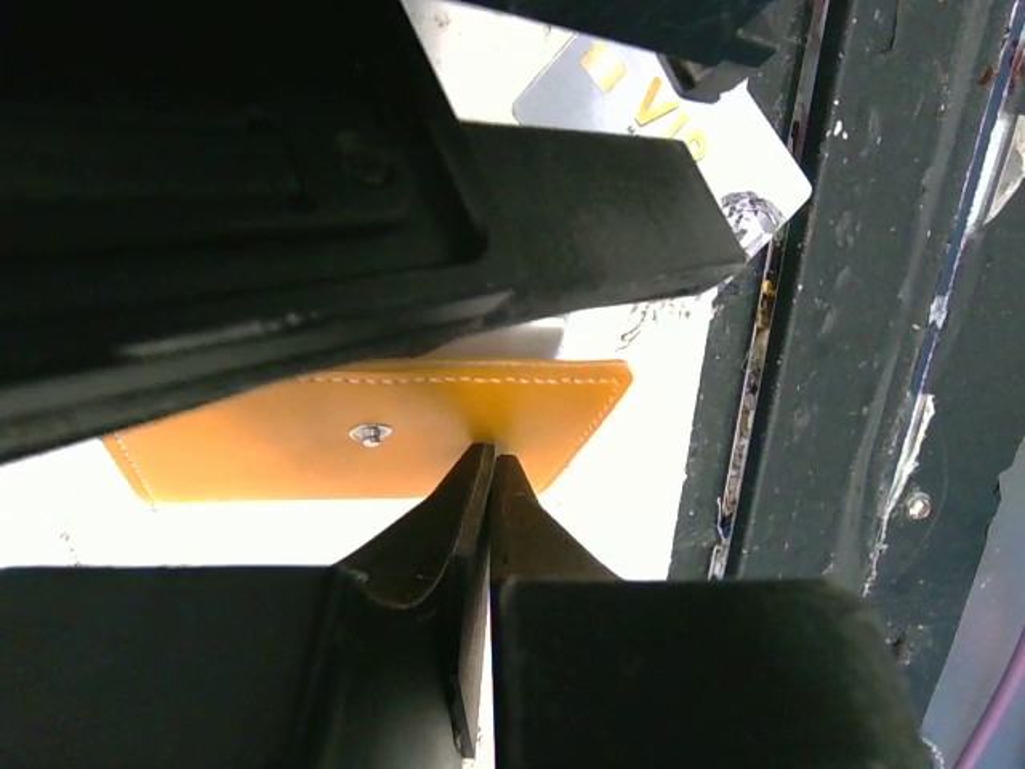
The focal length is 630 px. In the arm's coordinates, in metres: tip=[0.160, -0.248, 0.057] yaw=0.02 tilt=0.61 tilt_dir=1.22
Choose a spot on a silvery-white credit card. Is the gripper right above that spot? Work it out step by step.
Silvery-white credit card: pixel (602, 87)
Spot straight below the gripper: (459, 410)
Error right in the image ≈ 0.041 m
Error up in the image ≈ 0.090 m
Image right, in the arm's axes = (cos(yaw), sin(yaw)) = (cos(0.02), sin(0.02)) = (1.000, 0.020)
Image up, in the arm's axes = (-sin(yaw), cos(yaw)) = (-0.020, 1.000)
Move = error right × image right + error up × image up = 0.041 × (1.000, 0.020) + 0.090 × (-0.020, 1.000) = (0.039, 0.091) m
Target = tip + move = (0.160, -0.248) + (0.039, 0.091) = (0.199, -0.157) m
Length of the move = √(0.039² + 0.091²) = 0.099 m
Lined up (within 0.02 m)? 0.099 ≥ 0.02, so no
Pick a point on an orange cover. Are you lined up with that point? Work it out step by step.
Orange cover: pixel (276, 441)
Spot straight below the gripper: (459, 410)
Error right in the image ≈ -0.047 m
Error up in the image ≈ 0.013 m, ignoring height (the point only appears below the landing spot because of the viewpoint)
Image right, in the arm's axes = (cos(yaw), sin(yaw)) = (cos(0.02), sin(0.02)) = (1.000, 0.020)
Image up, in the arm's axes = (-sin(yaw), cos(yaw)) = (-0.020, 1.000)
Move = error right × image right + error up × image up = -0.047 × (1.000, 0.020) + 0.013 × (-0.020, 1.000) = (-0.047, 0.012) m
Target = tip + move = (0.160, -0.248) + (-0.047, 0.012) = (0.113, -0.236) m
Length of the move = √((-0.047)² + 0.012²) = 0.049 m
Lined up (within 0.02 m)? 0.049 ≥ 0.02, so no
